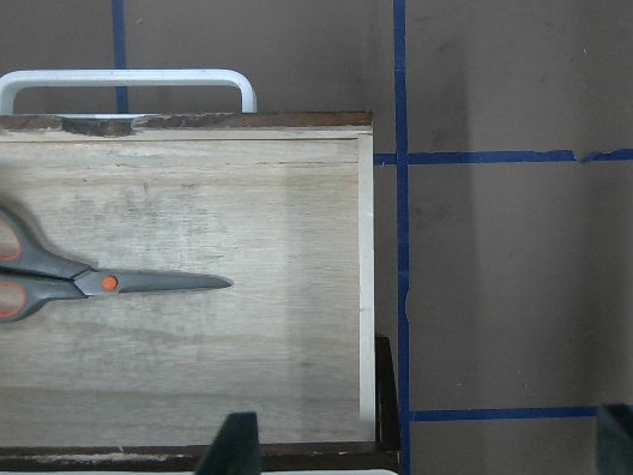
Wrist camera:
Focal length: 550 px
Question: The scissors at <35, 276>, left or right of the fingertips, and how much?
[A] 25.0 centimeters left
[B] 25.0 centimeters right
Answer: A

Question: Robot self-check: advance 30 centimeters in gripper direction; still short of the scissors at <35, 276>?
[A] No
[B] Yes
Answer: A

